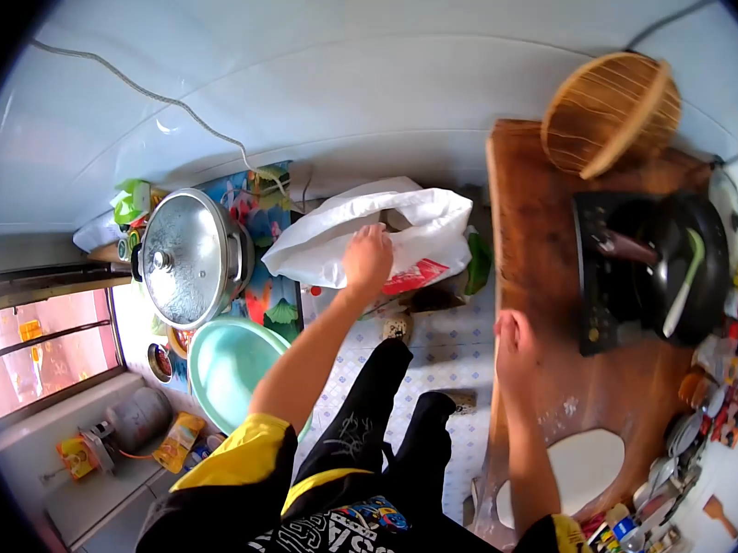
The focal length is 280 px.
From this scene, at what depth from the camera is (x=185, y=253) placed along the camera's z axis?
0.499 meters

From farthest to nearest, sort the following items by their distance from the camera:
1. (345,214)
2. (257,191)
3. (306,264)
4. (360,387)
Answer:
(360,387)
(257,191)
(306,264)
(345,214)

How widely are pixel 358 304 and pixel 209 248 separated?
1.094 feet

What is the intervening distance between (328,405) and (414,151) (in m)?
1.153

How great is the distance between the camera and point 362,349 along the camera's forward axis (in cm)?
121.2

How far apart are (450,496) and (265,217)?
1659 mm

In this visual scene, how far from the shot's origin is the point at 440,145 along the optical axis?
30.85 inches

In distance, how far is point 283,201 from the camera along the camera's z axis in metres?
0.685

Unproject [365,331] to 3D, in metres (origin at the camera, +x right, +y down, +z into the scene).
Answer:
(-0.015, 0.236, 1.205)

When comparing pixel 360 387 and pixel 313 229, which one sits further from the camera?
pixel 360 387

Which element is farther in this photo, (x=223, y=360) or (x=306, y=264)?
(x=223, y=360)

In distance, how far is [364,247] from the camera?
46.2cm

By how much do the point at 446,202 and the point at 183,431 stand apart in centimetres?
186.9

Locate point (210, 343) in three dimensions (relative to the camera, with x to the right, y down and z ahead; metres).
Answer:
(-0.426, 0.175, 0.661)

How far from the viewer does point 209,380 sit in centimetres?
68.0

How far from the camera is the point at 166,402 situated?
4.786ft

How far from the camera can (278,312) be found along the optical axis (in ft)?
2.314

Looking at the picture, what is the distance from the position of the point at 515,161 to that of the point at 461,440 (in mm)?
1243

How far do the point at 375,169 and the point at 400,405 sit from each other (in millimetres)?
994

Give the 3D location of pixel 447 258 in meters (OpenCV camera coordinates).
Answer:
(0.168, -0.038, 0.593)

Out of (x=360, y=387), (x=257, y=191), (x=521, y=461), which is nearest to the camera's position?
(x=521, y=461)

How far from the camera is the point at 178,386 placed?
83.7 centimetres
